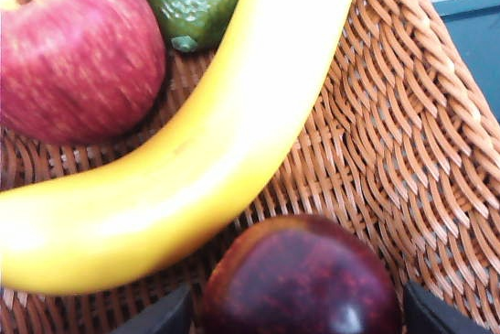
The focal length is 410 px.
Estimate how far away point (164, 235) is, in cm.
13.2
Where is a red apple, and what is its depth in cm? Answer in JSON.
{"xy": [78, 59], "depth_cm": 12.6}
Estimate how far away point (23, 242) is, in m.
0.113
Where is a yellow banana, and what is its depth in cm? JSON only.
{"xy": [182, 148], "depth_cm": 13.5}
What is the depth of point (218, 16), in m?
0.163
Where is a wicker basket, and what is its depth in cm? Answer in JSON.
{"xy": [439, 157], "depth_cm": 15.3}
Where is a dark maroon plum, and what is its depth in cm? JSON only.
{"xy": [302, 314], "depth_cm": 10.4}
